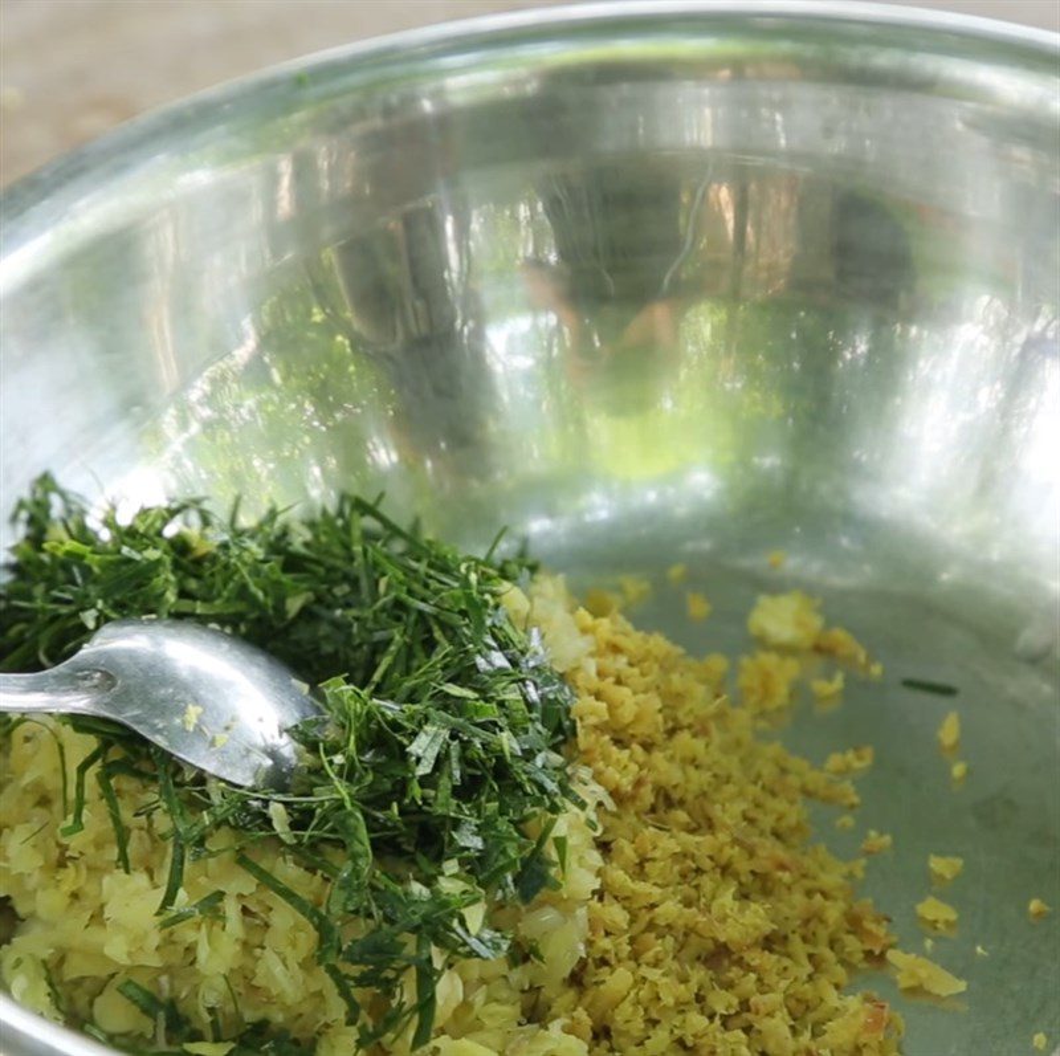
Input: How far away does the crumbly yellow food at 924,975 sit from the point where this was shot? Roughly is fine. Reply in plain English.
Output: Roughly 33 cm from the viewpoint.
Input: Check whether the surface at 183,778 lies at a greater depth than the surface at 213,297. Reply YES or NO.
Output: NO
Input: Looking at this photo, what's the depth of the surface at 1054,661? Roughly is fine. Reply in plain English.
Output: Its depth is about 37 cm.
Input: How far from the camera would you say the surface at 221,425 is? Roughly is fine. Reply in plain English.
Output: Close to 38 cm.
